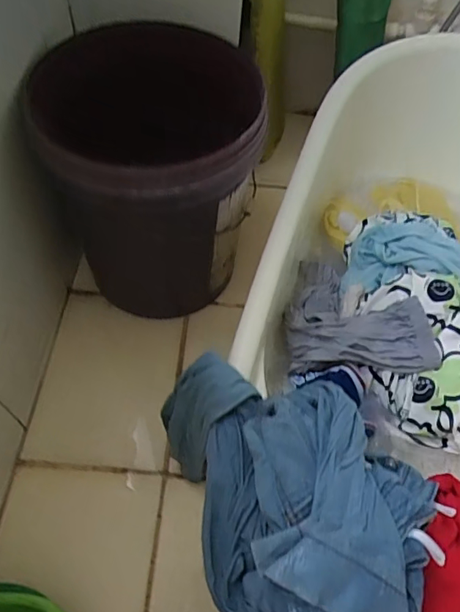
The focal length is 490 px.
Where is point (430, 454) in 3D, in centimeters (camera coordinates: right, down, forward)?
(26.5, 19.6, 65.0)

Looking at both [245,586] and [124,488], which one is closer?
[245,586]

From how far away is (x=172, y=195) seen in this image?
22.89 inches

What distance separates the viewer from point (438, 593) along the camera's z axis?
1.443 ft

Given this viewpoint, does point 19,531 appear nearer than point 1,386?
Yes

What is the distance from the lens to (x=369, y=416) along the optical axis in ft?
2.26

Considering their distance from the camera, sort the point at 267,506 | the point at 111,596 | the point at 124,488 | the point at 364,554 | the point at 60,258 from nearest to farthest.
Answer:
the point at 364,554, the point at 267,506, the point at 111,596, the point at 124,488, the point at 60,258

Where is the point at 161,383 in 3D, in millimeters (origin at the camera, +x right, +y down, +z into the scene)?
(-122, 138, 881)

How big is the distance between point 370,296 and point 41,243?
0.52 m

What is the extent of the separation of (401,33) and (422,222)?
48.1cm

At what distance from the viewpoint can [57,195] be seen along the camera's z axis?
0.71m

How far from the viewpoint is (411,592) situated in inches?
15.20

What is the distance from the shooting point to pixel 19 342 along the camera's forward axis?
2.575ft

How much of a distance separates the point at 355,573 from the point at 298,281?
1.589ft

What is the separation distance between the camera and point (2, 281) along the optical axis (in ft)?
2.48

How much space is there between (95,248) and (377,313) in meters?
0.45

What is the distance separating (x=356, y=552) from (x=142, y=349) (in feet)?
1.88

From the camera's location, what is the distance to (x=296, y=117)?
3.909 ft

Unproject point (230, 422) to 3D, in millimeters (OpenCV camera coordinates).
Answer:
(1, 124, 520)

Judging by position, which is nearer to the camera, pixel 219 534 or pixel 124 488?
pixel 219 534

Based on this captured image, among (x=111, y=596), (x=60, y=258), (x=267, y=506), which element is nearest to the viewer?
(x=267, y=506)

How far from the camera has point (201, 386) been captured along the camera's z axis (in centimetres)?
53.8

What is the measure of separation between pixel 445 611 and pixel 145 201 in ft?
1.68
